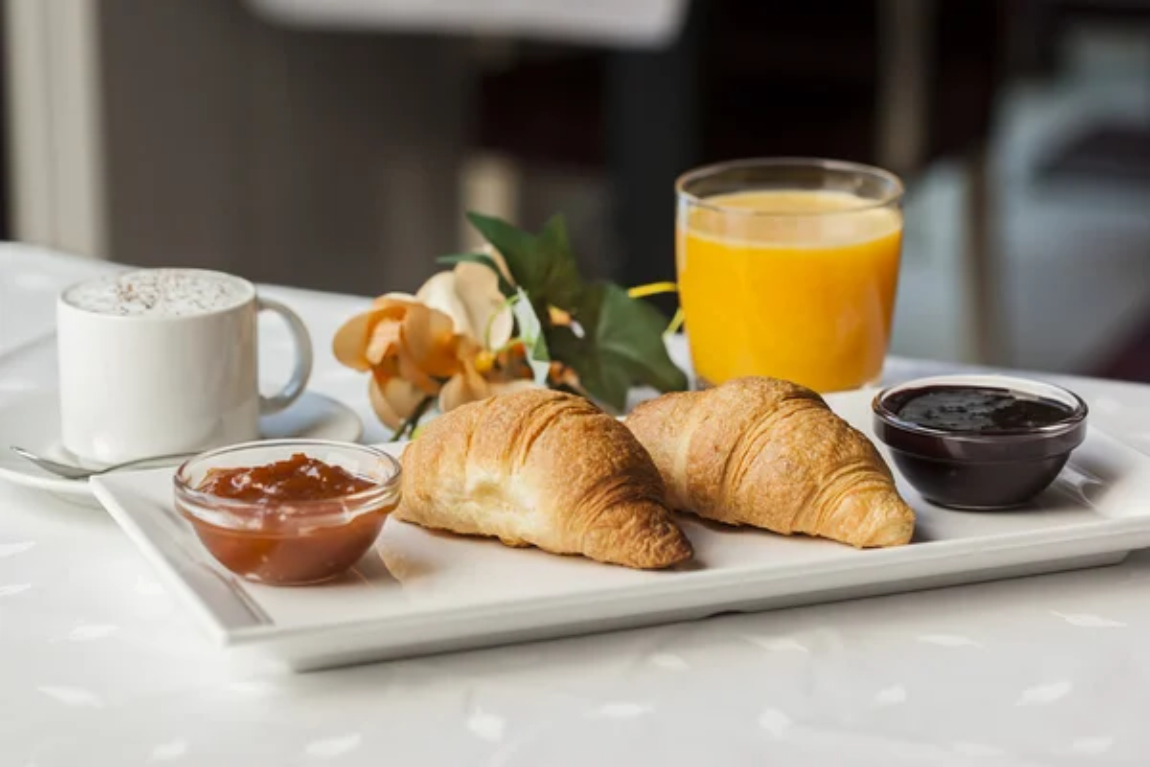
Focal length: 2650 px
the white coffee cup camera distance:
953 mm.
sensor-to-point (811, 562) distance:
837 mm.
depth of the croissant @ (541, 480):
850 mm.
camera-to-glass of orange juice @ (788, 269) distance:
1066 mm.
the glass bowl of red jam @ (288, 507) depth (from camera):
822 mm.
